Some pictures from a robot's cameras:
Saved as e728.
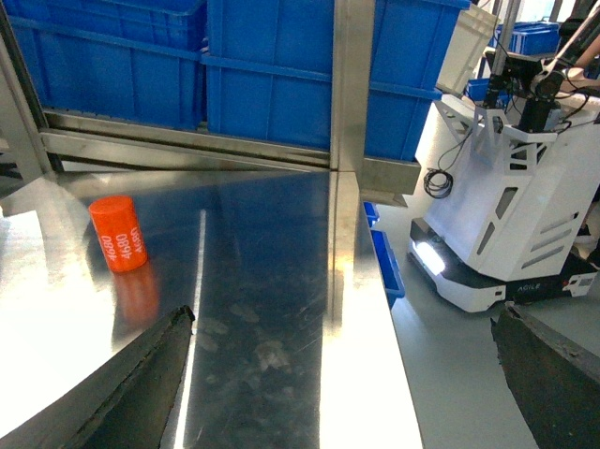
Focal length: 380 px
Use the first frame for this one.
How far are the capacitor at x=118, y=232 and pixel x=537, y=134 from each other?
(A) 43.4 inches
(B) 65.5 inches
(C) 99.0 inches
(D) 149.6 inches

A

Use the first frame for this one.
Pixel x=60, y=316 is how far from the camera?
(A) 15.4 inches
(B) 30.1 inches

A

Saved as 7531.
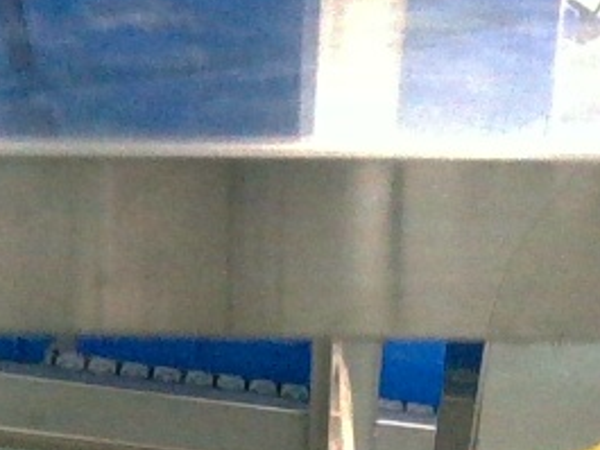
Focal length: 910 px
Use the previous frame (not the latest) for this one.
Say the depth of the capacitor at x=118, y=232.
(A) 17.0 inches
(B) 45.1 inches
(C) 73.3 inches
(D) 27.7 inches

A

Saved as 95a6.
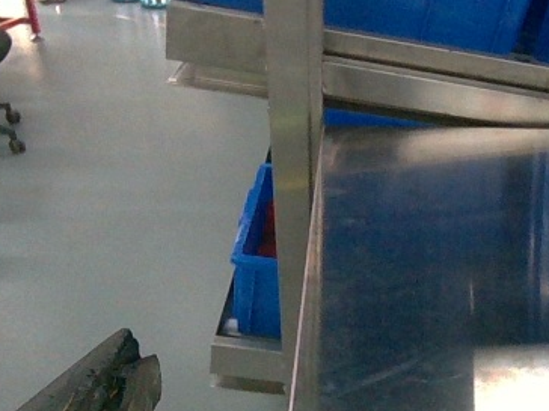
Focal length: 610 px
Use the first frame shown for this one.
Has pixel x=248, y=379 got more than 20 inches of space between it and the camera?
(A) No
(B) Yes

A

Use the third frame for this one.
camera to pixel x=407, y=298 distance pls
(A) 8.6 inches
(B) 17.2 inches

B

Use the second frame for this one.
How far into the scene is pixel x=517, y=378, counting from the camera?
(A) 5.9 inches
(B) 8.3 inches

B

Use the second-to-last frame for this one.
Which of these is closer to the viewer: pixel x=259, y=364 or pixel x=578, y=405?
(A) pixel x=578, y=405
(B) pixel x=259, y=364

A

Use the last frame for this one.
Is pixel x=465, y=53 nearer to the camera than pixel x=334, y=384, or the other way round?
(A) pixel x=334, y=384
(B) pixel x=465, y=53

A

